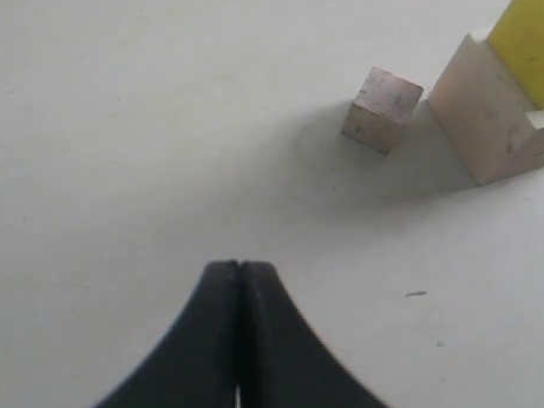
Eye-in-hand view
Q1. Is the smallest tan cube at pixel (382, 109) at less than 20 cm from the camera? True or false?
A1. False

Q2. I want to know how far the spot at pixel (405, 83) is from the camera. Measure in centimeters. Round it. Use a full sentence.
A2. The distance from the camera to the spot at pixel (405, 83) is 41 cm.

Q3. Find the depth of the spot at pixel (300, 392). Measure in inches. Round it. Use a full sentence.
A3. Seen from the camera, the spot at pixel (300, 392) lies at a depth of 3 in.

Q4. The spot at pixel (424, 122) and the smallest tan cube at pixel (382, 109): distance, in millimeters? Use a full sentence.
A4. The spot at pixel (424, 122) and the smallest tan cube at pixel (382, 109) sit about 63 mm from each other.

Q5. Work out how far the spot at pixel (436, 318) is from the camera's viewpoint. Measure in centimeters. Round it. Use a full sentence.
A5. The distance from the camera to the spot at pixel (436, 318) is 39 cm.

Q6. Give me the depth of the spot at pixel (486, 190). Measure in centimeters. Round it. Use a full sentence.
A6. The spot at pixel (486, 190) lies at roughly 43 cm from the camera.

